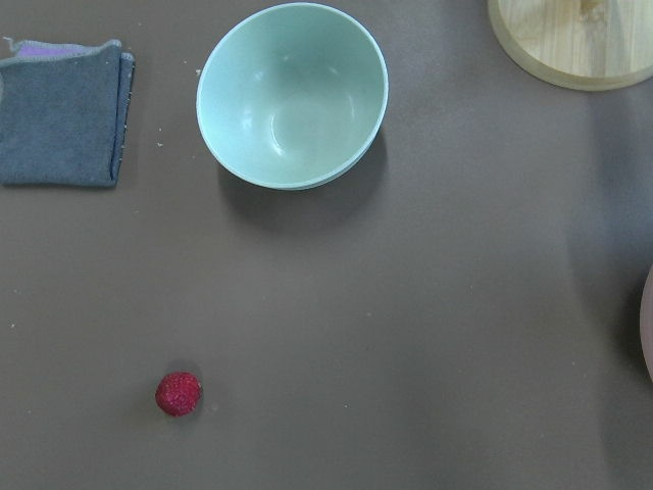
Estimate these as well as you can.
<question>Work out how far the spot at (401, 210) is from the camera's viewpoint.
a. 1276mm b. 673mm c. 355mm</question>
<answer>c.</answer>
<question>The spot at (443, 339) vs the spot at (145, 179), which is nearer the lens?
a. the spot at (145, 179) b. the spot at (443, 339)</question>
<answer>b.</answer>
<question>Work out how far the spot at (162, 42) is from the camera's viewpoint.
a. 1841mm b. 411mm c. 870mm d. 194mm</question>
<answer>b.</answer>
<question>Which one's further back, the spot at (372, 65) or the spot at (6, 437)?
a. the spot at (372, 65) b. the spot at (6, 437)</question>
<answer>b.</answer>
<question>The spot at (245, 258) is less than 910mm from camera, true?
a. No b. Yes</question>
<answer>b.</answer>
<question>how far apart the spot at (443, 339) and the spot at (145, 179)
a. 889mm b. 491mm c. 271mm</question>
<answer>c.</answer>
